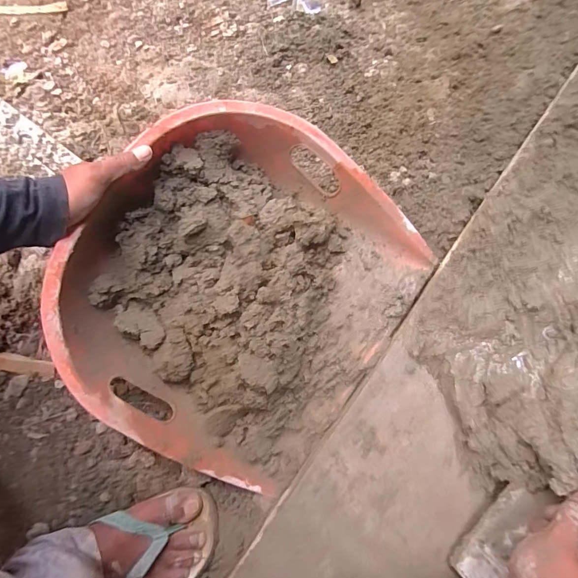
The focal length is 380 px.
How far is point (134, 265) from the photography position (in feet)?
1.627

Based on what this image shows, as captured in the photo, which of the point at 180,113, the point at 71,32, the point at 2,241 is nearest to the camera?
the point at 2,241

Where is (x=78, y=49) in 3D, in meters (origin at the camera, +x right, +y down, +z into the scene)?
(-0.384, -0.441, 0.671)

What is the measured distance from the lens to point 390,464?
47.8cm

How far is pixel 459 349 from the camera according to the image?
18.96 inches

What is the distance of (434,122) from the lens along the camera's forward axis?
2.027 feet

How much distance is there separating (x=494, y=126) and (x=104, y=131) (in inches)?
25.17

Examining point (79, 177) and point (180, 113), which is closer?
point (79, 177)

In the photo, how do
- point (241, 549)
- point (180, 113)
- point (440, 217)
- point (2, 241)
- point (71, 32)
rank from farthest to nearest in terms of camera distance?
point (71, 32) → point (440, 217) → point (241, 549) → point (180, 113) → point (2, 241)

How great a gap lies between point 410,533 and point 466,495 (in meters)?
0.079

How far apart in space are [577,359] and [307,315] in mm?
311

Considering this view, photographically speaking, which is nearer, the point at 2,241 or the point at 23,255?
the point at 2,241

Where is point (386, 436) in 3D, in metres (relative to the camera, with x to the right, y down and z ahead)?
(0.121, 0.178, 0.480)

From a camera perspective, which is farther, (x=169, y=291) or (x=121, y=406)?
(x=169, y=291)

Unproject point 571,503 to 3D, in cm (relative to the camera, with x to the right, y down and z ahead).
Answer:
(26.8, 20.1, 37.0)

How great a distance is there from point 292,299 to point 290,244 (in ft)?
0.258

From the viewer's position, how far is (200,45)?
64.9 centimetres

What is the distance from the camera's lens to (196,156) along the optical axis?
0.491 metres

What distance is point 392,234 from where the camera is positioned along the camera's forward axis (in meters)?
0.534

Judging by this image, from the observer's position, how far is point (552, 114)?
0.545 metres

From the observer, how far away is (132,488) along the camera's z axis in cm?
55.0

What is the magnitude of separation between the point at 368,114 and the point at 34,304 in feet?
2.025

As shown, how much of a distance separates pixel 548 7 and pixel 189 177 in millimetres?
744
